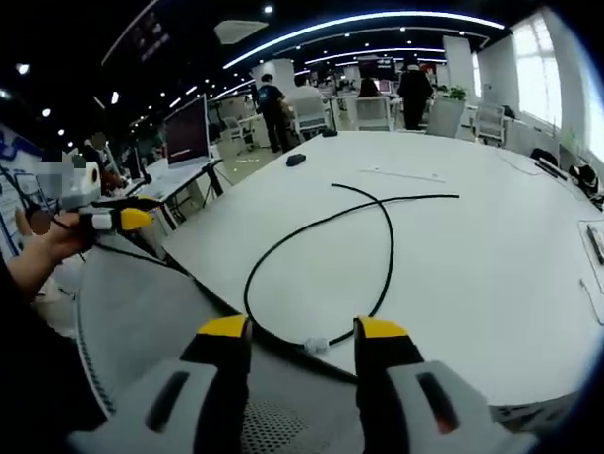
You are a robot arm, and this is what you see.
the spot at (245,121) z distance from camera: 4.12 meters
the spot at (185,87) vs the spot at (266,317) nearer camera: the spot at (266,317)
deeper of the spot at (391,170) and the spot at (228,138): the spot at (228,138)
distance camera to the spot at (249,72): 4.58 meters
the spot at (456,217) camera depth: 0.38 meters
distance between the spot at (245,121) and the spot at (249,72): 2.09 meters
